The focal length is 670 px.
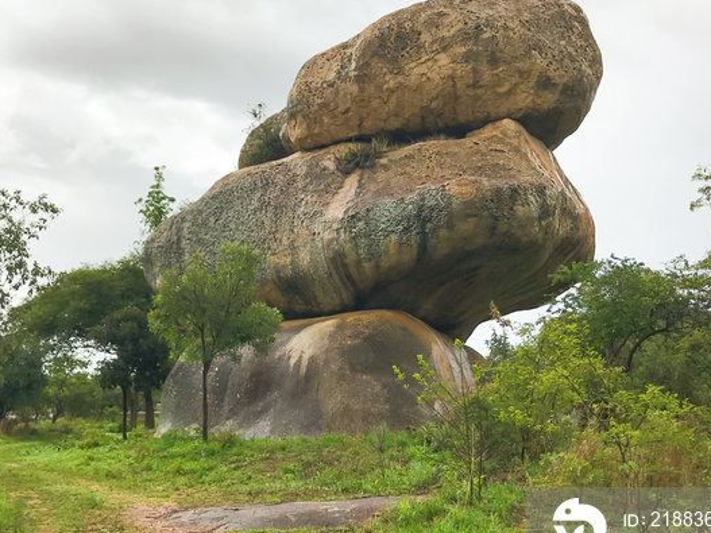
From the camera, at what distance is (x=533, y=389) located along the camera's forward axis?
816 cm

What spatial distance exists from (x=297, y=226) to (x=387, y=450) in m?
8.33

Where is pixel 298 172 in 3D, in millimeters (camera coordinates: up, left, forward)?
(2818, 1702, 19987)

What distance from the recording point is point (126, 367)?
2461 centimetres

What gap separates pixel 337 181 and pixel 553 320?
37.0 feet

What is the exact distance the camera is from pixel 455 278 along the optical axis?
731 inches

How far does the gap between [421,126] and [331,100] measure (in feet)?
9.25

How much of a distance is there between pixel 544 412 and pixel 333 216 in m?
10.7

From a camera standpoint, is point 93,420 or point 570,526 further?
point 93,420

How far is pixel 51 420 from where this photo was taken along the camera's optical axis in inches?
1559

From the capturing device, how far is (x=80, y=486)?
1233 centimetres

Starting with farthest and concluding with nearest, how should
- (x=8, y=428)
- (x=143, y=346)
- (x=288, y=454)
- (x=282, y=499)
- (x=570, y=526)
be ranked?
(x=8, y=428) > (x=143, y=346) > (x=288, y=454) > (x=282, y=499) > (x=570, y=526)

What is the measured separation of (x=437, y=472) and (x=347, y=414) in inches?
265

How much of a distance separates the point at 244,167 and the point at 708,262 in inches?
586

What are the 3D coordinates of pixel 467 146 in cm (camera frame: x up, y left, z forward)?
(319, -296, 1810)

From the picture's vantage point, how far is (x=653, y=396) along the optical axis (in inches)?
277

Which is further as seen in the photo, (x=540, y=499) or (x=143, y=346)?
(x=143, y=346)

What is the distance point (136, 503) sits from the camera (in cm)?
1035

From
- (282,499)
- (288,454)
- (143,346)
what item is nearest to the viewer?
(282,499)

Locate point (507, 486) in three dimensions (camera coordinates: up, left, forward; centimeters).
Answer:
(-252, -174, 770)

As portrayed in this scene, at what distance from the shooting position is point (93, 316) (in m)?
27.3

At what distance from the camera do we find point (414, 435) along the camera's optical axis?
523 inches

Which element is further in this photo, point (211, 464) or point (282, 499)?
point (211, 464)
